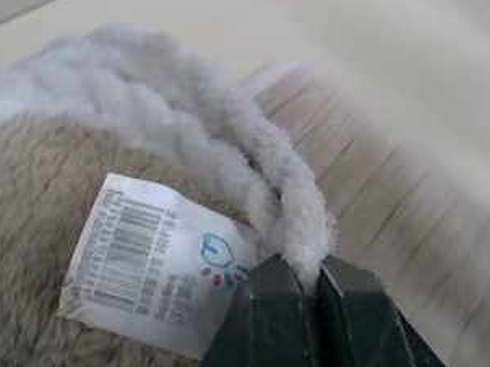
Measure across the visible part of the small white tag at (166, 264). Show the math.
Physical size ≈ 2.5 cm
Opposite edges: (140, 341), (190, 200)
Size in pixels = sqrt((190 - 140)^2 + (341 - 200)^2) = 150 px
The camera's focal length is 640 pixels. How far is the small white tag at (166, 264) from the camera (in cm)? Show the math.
Depth = focal length * physical size / size in pixels = 640 * 2.5 / 150 = 10.7 cm
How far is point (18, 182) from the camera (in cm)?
11.7
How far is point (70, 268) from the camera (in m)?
0.100
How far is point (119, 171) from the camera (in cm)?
11.8
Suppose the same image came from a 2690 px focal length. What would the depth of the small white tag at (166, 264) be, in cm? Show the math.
Depth = focal length * physical size / size in pixels = 2690 * 2.5 / 150 = 44.8 cm
